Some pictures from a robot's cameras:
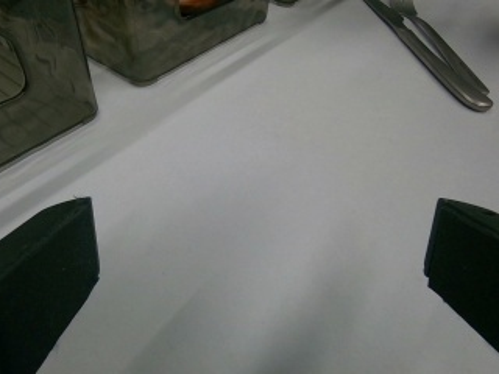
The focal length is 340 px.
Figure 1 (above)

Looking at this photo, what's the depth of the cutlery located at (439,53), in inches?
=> 11.4 in
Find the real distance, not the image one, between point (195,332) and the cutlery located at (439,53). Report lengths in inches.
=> 11.6 in
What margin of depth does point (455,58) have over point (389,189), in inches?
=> 3.8 in
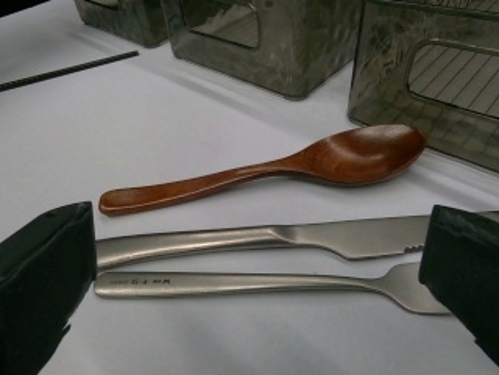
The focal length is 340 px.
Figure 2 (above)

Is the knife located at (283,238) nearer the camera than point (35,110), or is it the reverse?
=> The knife located at (283,238)
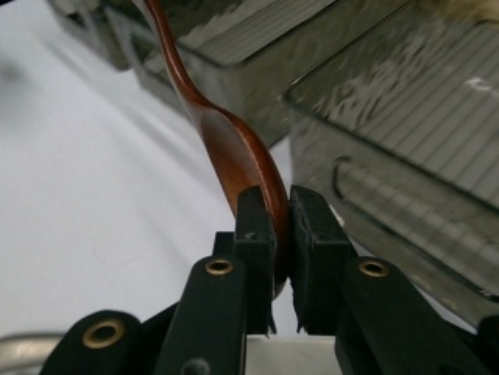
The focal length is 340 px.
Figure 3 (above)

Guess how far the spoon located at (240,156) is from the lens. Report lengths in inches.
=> 4.2 in
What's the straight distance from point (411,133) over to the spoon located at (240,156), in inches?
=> 6.6 in
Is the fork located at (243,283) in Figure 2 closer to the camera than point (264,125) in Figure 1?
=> Yep
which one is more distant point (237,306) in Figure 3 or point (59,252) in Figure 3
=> Point (59,252) in Figure 3
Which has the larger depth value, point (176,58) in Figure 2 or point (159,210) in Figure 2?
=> Point (176,58) in Figure 2
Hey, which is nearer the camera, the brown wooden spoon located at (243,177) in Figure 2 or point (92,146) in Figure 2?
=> The brown wooden spoon located at (243,177) in Figure 2
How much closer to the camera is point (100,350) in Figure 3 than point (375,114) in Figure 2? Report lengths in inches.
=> 6.4 in
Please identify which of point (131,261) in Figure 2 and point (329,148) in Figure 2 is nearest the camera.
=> Point (131,261) in Figure 2
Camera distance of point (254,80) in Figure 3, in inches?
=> 7.4 in
